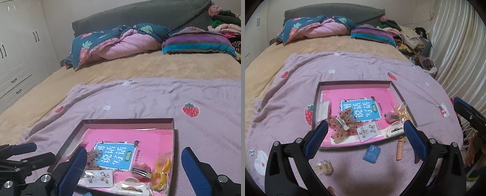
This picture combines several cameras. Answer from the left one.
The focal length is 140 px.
[INFO] distance from camera to point x=170, y=54: 109.3 centimetres.
[INFO] deeper object, point x=112, y=96 vs point x=92, y=195: Point x=112, y=96.
[INFO] depth of point x=46, y=69: 259.0 centimetres.
[INFO] true distance point x=46, y=69 to point x=103, y=89: 238.5 centimetres.
[INFO] farther from camera (point x=83, y=78 vs point x=103, y=89): Point x=83, y=78.
[INFO] point x=235, y=169 camera range: 20.7 centimetres.
